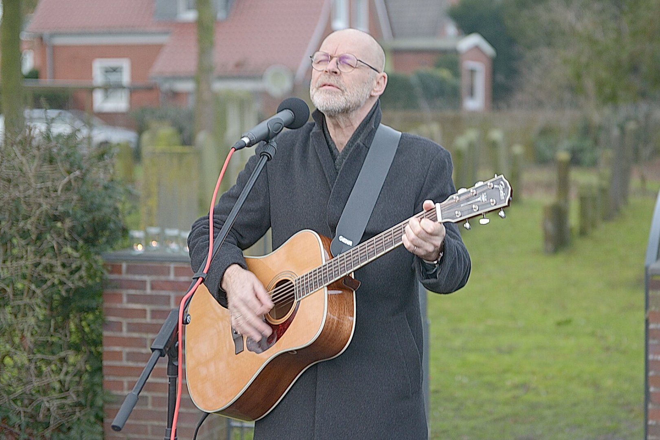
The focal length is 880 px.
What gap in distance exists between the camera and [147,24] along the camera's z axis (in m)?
32.2

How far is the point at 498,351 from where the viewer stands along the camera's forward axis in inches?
295

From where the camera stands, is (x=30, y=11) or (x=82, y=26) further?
(x=82, y=26)

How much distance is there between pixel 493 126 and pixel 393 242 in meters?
19.7

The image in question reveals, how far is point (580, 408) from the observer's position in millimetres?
6055

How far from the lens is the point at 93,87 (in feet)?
42.4

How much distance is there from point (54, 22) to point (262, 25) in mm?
8252

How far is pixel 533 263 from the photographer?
442 inches

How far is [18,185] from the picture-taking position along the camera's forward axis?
13.9ft

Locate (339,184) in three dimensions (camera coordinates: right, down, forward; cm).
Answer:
(4, -13, 317)

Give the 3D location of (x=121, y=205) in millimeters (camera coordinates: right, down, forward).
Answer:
(-1148, -82, 4832)

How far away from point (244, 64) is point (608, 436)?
81.8 feet

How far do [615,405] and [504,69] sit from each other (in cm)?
3563

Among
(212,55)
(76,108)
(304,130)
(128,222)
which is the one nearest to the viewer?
(304,130)

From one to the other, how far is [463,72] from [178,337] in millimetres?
34599

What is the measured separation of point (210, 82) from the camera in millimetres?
15602

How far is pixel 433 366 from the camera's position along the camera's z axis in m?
7.09

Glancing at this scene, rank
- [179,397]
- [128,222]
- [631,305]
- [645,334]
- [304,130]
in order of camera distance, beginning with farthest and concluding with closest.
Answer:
[631,305] → [128,222] → [645,334] → [304,130] → [179,397]

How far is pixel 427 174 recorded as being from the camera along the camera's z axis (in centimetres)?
312

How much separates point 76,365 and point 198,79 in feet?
37.4

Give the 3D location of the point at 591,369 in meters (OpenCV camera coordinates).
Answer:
(2.07, 1.18, 6.95)

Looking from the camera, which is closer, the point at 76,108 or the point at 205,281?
the point at 205,281

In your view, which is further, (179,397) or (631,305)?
(631,305)
